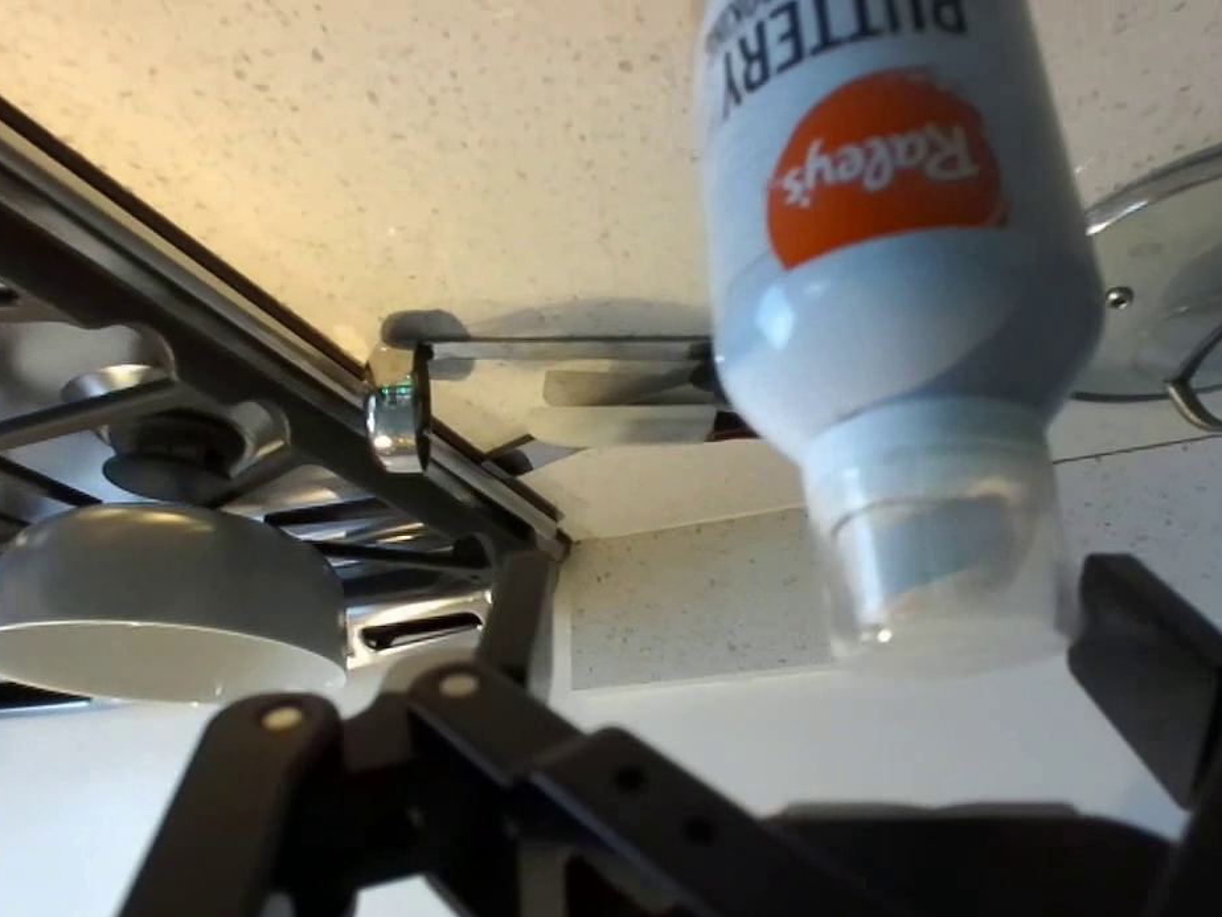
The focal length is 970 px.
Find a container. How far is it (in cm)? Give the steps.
Pixel: (898, 246)
Edges: (714, 345), (1101, 317)
Apparent size = sqrt((1101 - 714)^2 + (345 - 317)^2) = 388 px
Physical size ≈ 5.1 cm
Depth = focal length * physical size / apparent size = 970 * 5.1 / 388 = 12.8 cm
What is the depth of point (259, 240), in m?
0.352
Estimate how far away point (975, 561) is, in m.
0.119
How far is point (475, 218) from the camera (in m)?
0.344
